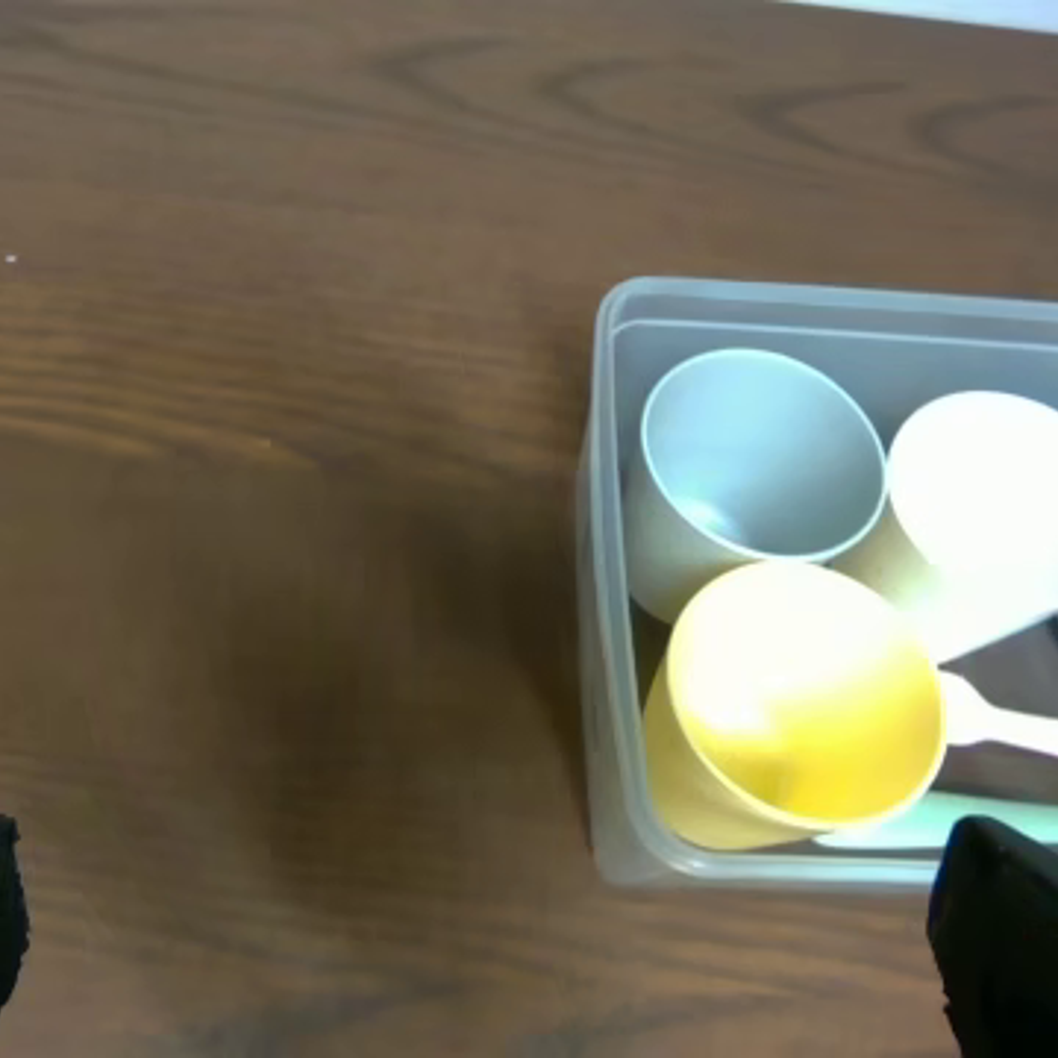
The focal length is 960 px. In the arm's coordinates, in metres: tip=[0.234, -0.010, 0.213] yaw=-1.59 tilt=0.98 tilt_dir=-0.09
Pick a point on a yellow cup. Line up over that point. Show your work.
Yellow cup: at (797, 700)
Spot straight below the gripper: (386, 1004)
Offset right in the picture ≈ 0.124 m
Offset up in the picture ≈ 0.085 m
Picture right, in the arm's axes = (cos(yaw), sin(yaw)) = (cos(-1.59), sin(-1.59)) = (-0.019, -1.000)
Picture up, in the arm's axes = (-sin(yaw), cos(yaw)) = (1.000, -0.019)
Move = offset right × picture right + offset up × picture up = 0.124 × (-0.019, -1.000) + 0.085 × (1.000, -0.019) = (0.083, -0.126) m
New position = tip + move = (0.234, -0.010) + (0.083, -0.126) = (0.317, -0.136) m
Length of the move = √(0.083² + (-0.126)²) = 0.151 m
Lined up already (within 0.02 m)? 0.151 ≥ 0.02, so no
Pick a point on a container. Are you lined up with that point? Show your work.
Container: at (612, 592)
Spot straight below the gripper: (386, 1004)
Offset right in the picture ≈ 0.052 m
Offset up in the picture ≈ 0.094 m
Picture right, in the arm's axes = (cos(yaw), sin(yaw)) = (cos(-1.59), sin(-1.59)) = (-0.019, -1.000)
Picture up, in the arm's axes = (-sin(yaw), cos(yaw)) = (1.000, -0.019)
Move = offset right × picture right + offset up × picture up = 0.052 × (-0.019, -1.000) + 0.094 × (1.000, -0.019) = (0.093, -0.054) m
New position = tip + move = (0.234, -0.010) + (0.093, -0.054) = (0.327, -0.064) m
Length of the move = √(0.093² + (-0.054)²) = 0.108 m
Lined up (within 0.02 m)? 0.108 ≥ 0.02, so no
